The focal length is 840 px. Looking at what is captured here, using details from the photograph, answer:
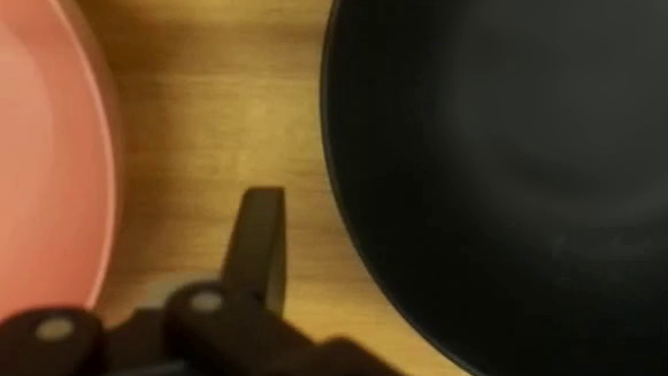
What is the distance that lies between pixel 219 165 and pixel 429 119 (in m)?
0.07

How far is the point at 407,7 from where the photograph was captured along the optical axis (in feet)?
0.80

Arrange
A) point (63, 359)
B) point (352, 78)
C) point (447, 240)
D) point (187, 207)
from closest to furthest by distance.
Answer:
point (63, 359) < point (352, 78) < point (447, 240) < point (187, 207)

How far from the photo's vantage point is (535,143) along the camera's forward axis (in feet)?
0.88

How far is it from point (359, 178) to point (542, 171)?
2.79 inches

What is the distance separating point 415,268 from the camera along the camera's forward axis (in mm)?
237

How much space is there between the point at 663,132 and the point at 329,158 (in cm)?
11.5

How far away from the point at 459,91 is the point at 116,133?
0.11m

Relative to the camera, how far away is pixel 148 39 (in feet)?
0.90

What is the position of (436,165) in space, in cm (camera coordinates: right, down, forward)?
(3.2, -0.7, 26.3)

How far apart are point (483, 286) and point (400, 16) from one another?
8.3 centimetres

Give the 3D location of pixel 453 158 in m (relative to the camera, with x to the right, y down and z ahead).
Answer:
(0.038, -0.010, 0.267)

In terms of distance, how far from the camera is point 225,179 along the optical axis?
28.7cm

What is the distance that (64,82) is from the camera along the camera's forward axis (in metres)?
0.28

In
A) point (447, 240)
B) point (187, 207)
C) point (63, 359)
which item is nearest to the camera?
point (63, 359)

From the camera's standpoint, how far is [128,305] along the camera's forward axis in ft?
0.99

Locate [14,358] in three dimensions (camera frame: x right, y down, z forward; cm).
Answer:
(-3.8, 2.0, 10.4)

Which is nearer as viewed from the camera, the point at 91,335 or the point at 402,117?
the point at 91,335

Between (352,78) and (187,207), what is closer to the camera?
(352,78)

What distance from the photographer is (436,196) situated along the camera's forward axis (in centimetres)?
26.0

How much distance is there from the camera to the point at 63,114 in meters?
0.28

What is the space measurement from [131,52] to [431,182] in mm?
107

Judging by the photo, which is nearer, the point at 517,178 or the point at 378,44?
the point at 378,44
